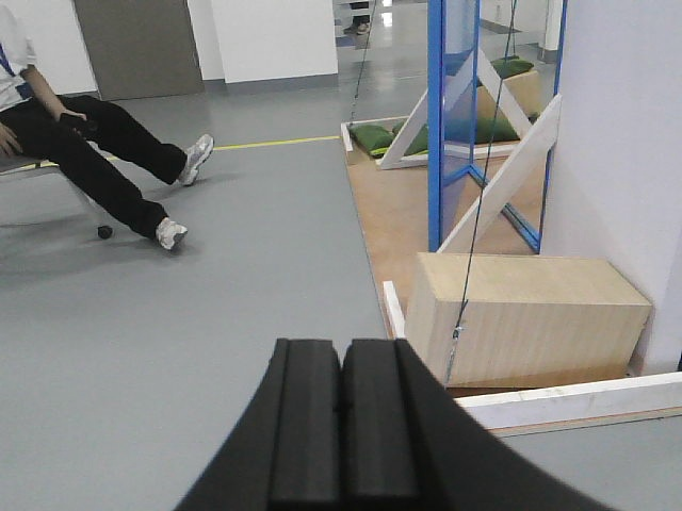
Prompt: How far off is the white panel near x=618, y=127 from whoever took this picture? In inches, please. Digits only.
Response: 50.6

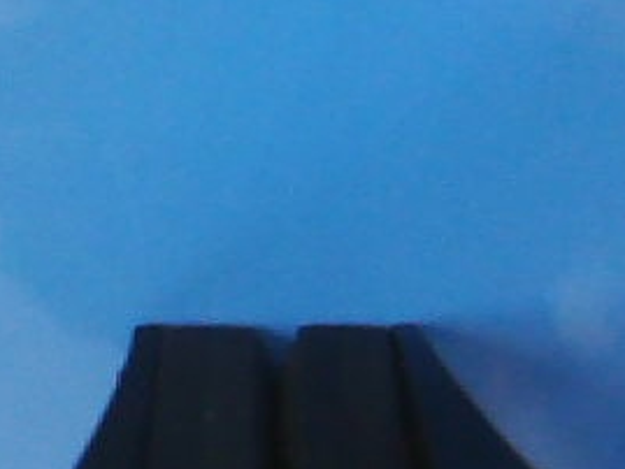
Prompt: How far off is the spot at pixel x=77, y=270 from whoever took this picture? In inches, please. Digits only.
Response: 4.8

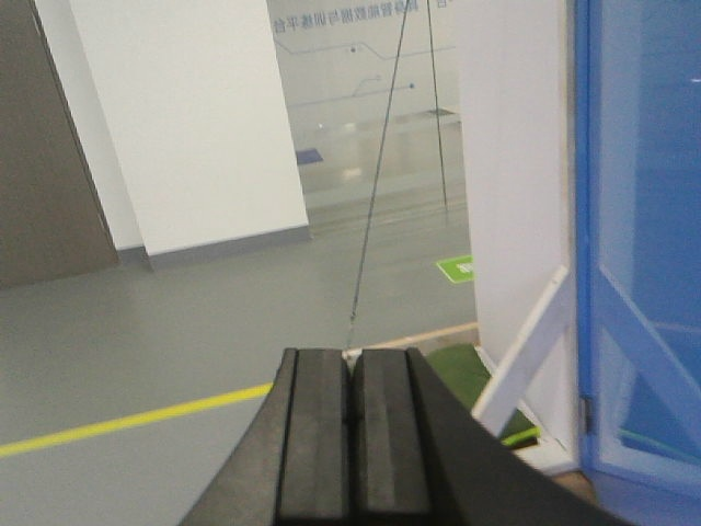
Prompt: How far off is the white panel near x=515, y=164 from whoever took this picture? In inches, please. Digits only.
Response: 53.4

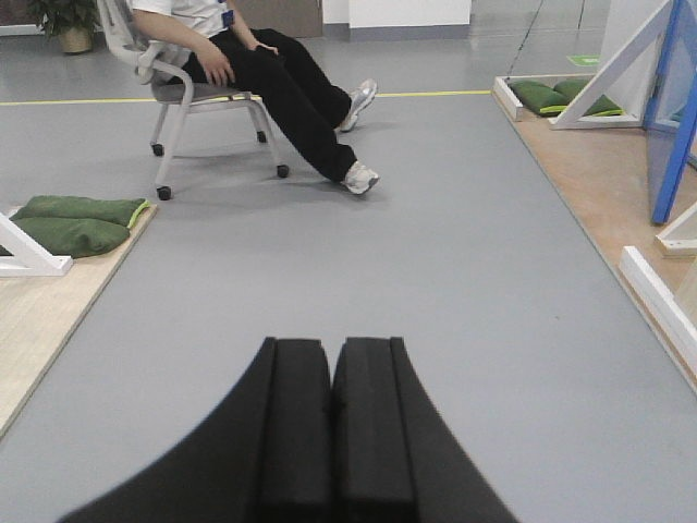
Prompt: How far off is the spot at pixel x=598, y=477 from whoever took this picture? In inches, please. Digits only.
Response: 41.3

